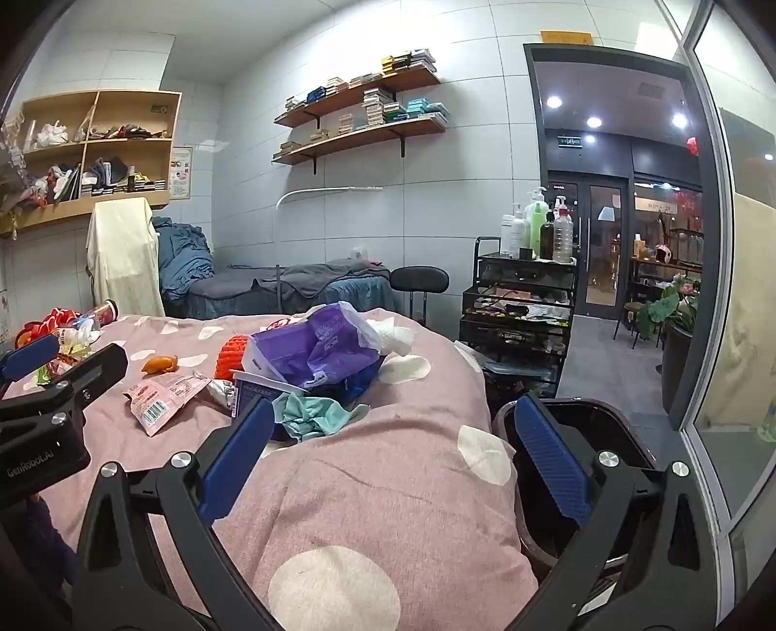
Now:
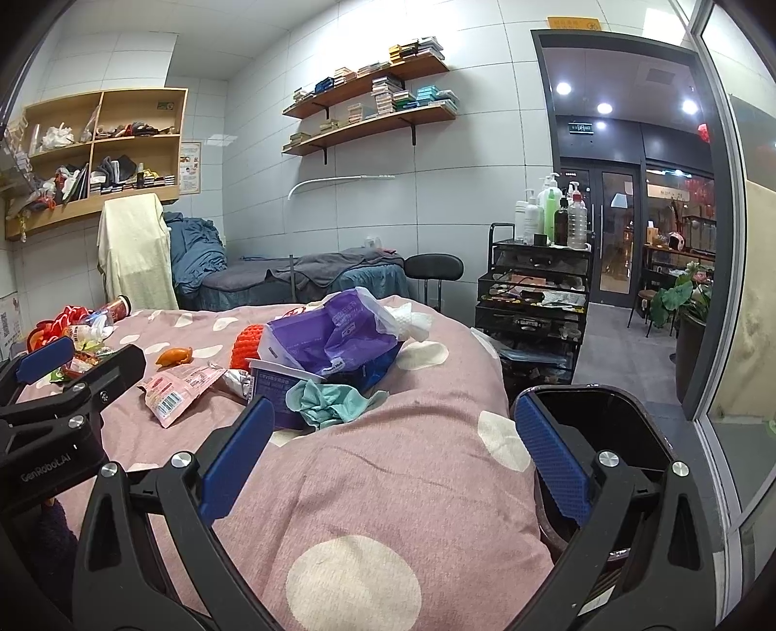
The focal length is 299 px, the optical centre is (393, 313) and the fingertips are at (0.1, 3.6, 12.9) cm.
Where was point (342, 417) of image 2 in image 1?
[324, 430]
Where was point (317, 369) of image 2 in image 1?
[300, 382]
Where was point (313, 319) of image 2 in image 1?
[297, 332]
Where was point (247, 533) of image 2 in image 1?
[230, 542]
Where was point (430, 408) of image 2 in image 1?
[411, 423]
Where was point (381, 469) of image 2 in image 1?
[362, 482]
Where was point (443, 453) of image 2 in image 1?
[423, 467]
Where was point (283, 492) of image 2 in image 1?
[266, 503]
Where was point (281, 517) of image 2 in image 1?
[263, 527]
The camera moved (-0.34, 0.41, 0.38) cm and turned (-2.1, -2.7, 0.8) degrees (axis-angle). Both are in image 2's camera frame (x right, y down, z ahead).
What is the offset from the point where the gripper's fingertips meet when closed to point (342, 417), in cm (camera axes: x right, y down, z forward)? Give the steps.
In image 1: (324, 430)
Lens distortion: small
With the camera's turn undone = (324, 430) rotated by (2.1, 2.7, -0.8) degrees = (341, 417)
Disparity in x = 341 - 342 = -1 px, too small to triangulate
Depth by eye ≈ 25.5 cm
Right of the camera ≈ -4.6 cm
Down from the camera ≈ 9.4 cm
Offset = (right, down, depth) - fingertips = (-4.6, 9.4, 25.5) - (0.1, 3.6, 12.9) = (-4.7, 5.8, 12.6) cm
If I closed now, would that point be between the fingertips? no
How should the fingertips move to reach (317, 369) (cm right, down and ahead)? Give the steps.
In image 1: (300, 382)
Lens distortion: small
With the camera's turn undone = (300, 382) rotated by (2.1, 2.7, -0.8) degrees = (317, 371)
Disparity in y = 371 - 369 = 2 px, too small to triangulate
Depth by eye ≈ 30.5 cm
Right of the camera ≈ -8.1 cm
Down from the camera ≈ 5.9 cm
Offset = (right, down, depth) - fingertips = (-8.1, 5.9, 30.5) - (0.1, 3.6, 12.9) = (-8.2, 2.3, 17.6) cm
If I closed now, would that point be between the fingertips? no
